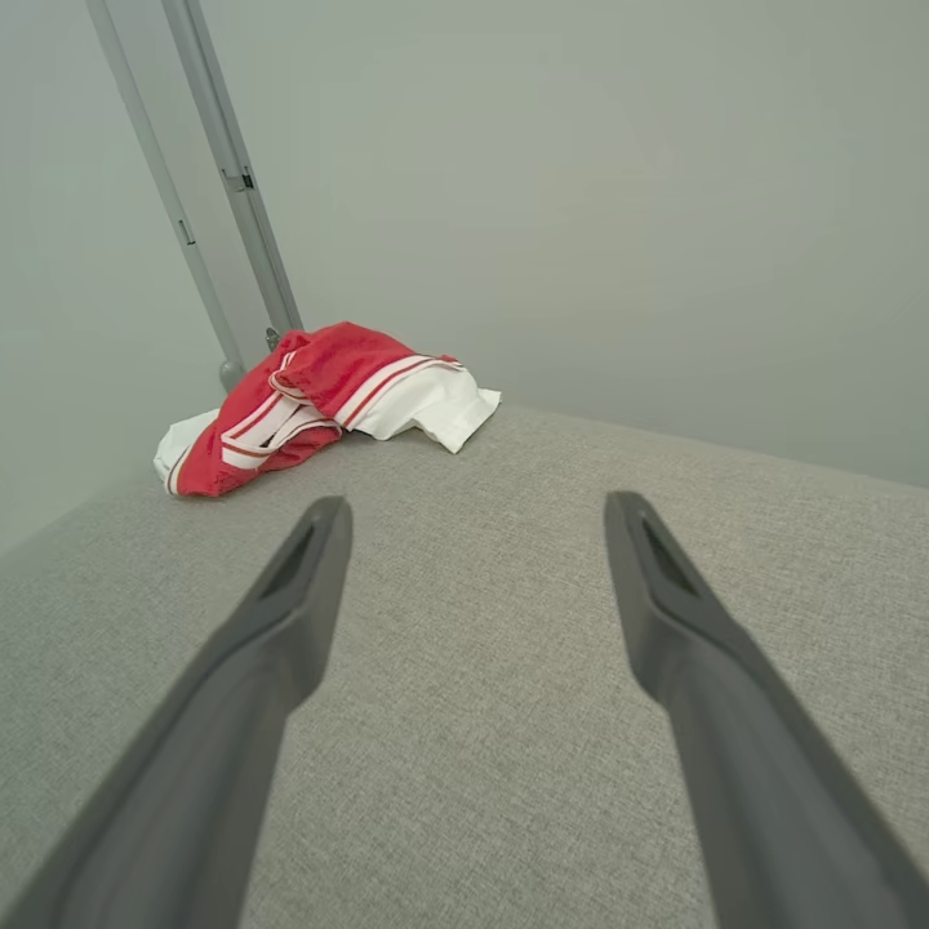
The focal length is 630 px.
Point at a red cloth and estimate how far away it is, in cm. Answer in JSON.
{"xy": [332, 369], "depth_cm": 45.7}
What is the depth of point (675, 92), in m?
0.545
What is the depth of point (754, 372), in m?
0.627
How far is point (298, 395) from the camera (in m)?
0.457
